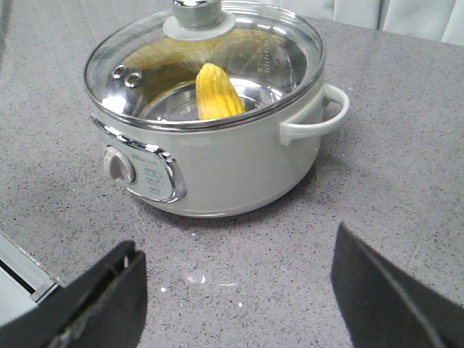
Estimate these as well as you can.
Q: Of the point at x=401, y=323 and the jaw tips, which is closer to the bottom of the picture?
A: The point at x=401, y=323.
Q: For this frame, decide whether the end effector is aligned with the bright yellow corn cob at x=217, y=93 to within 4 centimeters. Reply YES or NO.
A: YES.
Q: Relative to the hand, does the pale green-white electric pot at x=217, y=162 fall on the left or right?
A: left
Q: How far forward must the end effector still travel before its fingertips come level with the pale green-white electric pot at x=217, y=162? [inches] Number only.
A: 7.4
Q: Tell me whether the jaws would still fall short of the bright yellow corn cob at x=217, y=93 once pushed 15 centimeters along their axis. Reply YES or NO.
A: YES.
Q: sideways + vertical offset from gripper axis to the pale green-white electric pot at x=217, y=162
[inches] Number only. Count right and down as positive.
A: -0.6, 1.3
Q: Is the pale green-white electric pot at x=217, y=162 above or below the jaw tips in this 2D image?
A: Above.
